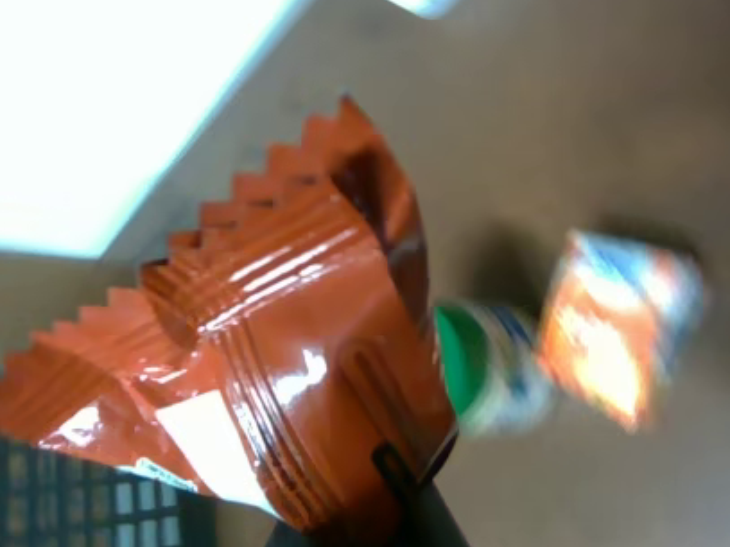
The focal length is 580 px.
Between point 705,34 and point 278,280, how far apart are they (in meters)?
0.298

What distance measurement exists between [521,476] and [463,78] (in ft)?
0.849

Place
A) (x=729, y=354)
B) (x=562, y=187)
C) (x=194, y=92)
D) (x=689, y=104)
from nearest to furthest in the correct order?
1. (x=729, y=354)
2. (x=689, y=104)
3. (x=562, y=187)
4. (x=194, y=92)

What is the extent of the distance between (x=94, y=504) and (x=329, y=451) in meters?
0.516

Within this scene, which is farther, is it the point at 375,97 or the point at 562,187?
the point at 375,97

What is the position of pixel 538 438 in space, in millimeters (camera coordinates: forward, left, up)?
(325, -97, -92)

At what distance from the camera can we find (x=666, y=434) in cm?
27.6

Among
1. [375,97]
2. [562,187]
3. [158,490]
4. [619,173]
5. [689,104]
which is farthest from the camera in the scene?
[158,490]

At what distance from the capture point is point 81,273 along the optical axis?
36.44 inches

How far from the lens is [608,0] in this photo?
0.327 m

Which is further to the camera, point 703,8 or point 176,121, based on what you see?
point 176,121

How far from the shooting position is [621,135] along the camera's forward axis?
0.311 meters

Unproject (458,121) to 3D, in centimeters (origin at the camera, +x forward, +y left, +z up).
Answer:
(39.9, -6.3, 10.4)

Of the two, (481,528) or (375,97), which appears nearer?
(481,528)

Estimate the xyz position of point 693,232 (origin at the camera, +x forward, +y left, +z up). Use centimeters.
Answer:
(27.8, -15.6, 2.0)

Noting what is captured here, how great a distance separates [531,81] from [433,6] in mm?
115

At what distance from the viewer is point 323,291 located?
7.7cm

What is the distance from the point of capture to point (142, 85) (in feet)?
2.103

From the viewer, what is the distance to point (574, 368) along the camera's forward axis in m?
0.282

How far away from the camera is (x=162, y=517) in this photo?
536mm

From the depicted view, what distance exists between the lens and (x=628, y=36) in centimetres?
31.5

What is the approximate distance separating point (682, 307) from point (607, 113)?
0.117 metres

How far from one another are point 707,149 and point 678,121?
22mm
